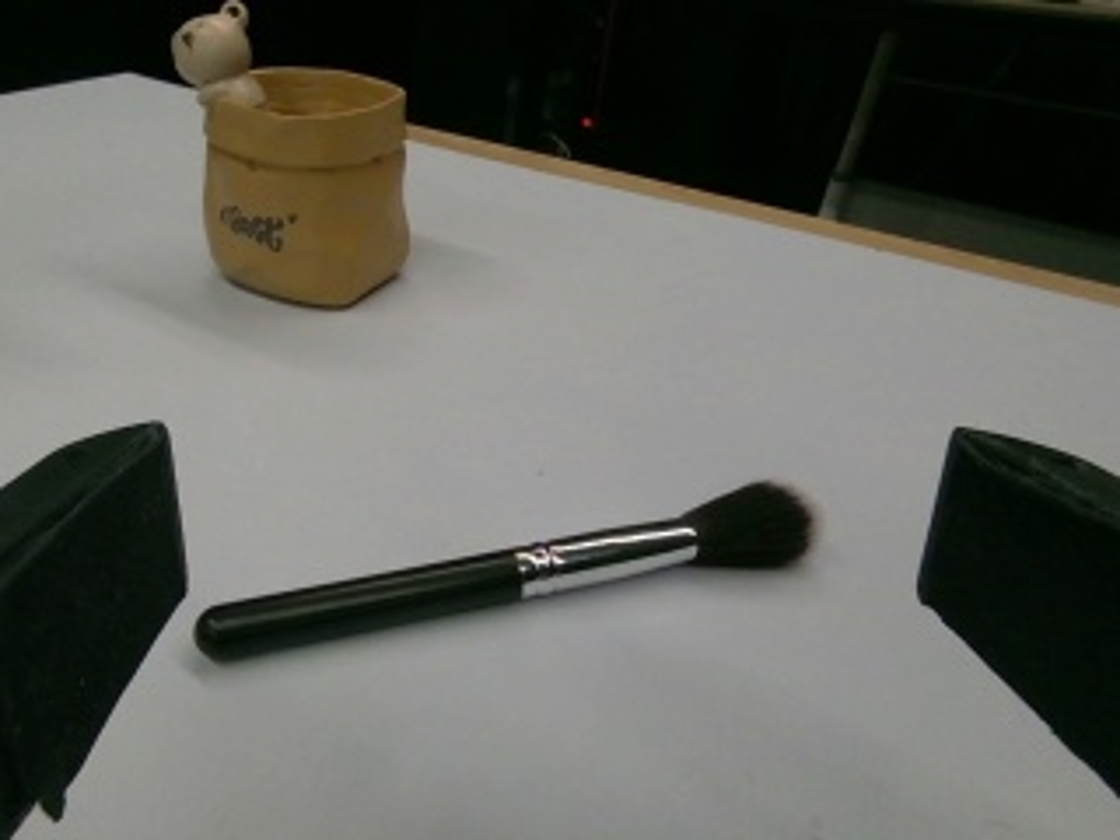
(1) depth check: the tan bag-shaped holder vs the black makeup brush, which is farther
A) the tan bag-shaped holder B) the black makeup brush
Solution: A
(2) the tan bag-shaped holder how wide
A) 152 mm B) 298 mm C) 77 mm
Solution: C
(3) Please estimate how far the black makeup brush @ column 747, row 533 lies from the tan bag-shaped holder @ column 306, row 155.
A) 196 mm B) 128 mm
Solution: A
